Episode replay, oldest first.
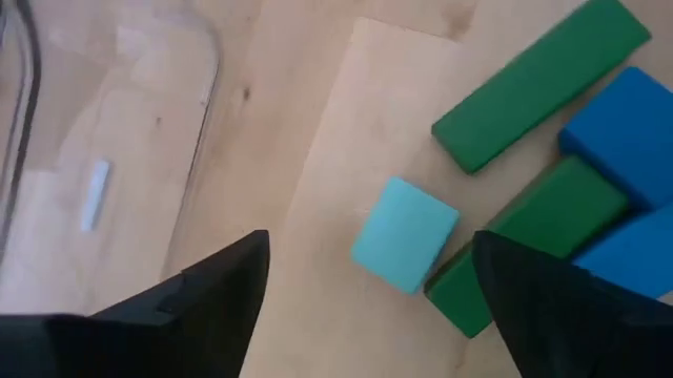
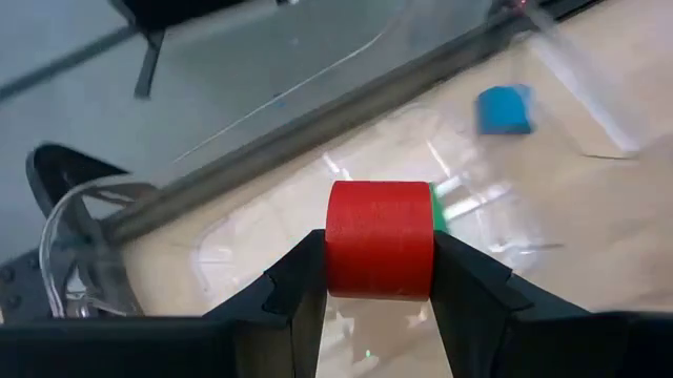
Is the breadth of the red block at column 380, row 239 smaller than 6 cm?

Yes.

